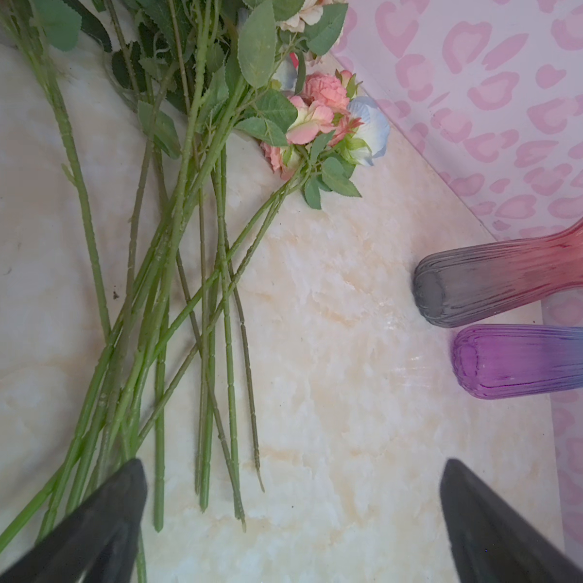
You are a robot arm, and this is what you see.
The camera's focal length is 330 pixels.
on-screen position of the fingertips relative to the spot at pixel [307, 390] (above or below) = Below
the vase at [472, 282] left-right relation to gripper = Right
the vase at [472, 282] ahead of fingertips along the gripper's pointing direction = 30.7 cm
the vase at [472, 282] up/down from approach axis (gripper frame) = Down: 8.7 cm
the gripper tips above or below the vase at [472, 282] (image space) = Below
